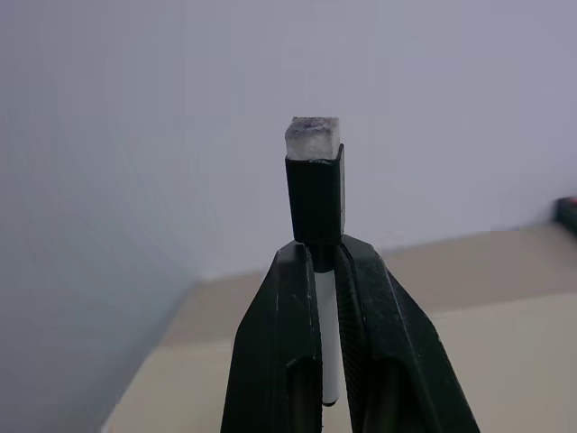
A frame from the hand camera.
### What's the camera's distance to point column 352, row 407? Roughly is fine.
~7 centimetres.

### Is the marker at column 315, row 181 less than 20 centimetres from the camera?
Yes.

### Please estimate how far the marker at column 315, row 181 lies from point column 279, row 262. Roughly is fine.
~2 centimetres.

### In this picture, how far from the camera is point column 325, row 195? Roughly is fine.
~9 centimetres.

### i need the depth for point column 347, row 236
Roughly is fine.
~10 centimetres.

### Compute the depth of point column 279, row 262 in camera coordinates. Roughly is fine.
~9 centimetres.

